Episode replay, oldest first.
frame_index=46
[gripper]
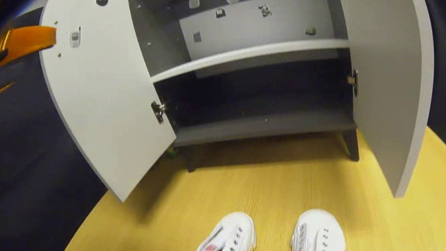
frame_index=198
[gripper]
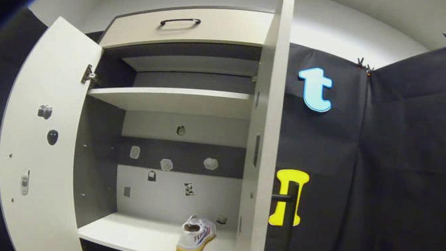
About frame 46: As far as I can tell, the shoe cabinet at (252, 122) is 53.7 cm from the camera.
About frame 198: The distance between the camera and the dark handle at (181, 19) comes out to 50.7 cm.
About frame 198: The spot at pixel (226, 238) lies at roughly 58.7 cm from the camera.
